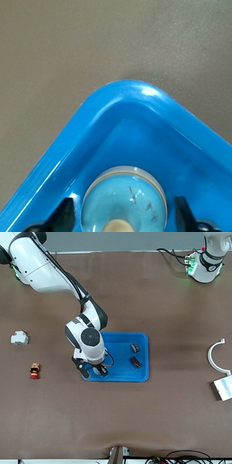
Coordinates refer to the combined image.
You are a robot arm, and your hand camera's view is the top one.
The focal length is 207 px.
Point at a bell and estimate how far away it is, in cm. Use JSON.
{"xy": [124, 209], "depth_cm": 12.9}
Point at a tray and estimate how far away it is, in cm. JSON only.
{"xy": [142, 104], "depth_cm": 13.1}
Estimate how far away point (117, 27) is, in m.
0.16
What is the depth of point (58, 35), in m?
0.16
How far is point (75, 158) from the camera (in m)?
0.14
